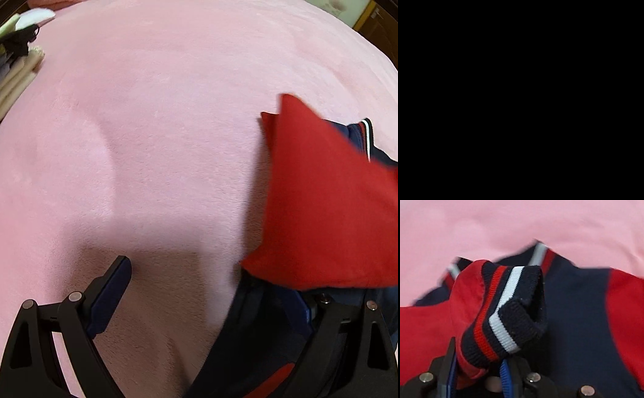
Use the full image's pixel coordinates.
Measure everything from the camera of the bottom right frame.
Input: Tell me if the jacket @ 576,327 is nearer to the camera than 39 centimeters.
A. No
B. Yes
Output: B. Yes
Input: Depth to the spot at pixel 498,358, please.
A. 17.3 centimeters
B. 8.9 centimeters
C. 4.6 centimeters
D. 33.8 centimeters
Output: B. 8.9 centimeters
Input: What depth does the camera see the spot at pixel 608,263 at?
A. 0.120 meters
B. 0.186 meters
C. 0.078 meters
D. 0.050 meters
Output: B. 0.186 meters
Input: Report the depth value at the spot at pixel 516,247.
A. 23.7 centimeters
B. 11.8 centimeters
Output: A. 23.7 centimeters
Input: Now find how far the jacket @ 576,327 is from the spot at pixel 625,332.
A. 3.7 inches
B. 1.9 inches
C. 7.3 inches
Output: B. 1.9 inches
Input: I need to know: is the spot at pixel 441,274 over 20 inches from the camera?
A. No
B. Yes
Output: A. No
